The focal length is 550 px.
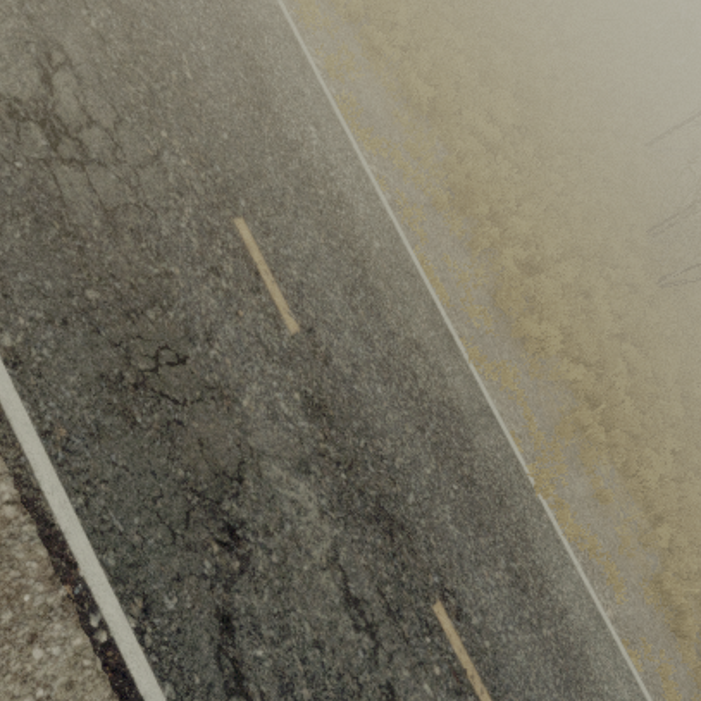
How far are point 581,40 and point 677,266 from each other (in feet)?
30.0

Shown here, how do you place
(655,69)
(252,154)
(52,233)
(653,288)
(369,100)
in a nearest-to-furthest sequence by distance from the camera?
(52,233) < (252,154) < (369,100) < (653,288) < (655,69)

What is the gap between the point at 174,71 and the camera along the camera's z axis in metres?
7.97

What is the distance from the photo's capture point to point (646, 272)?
18.2m

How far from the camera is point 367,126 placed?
11.4m

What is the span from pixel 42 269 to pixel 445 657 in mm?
6725

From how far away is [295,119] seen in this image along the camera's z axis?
9485 mm

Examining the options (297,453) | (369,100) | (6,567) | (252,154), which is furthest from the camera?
(369,100)

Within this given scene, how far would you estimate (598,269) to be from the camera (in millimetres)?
16377

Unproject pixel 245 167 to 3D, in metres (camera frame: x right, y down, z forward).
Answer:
(-1.58, -2.63, 8.15)

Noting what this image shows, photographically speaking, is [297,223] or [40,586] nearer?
[40,586]

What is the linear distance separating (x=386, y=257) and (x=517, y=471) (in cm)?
434

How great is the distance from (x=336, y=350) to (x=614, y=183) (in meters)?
15.5

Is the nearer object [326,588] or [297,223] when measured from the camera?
[326,588]

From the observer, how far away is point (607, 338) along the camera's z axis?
15364 mm

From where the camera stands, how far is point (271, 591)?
5812 millimetres

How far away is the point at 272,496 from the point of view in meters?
6.28

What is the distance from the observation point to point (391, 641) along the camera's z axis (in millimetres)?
6556

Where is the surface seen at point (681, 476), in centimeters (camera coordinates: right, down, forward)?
(806, 318, 1437)

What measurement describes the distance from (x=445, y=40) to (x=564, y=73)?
7328 mm

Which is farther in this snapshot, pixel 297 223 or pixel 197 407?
pixel 297 223

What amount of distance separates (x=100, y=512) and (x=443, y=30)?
14.8 metres

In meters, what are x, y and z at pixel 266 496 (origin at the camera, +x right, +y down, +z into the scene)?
(-1.00, 1.71, 6.22)
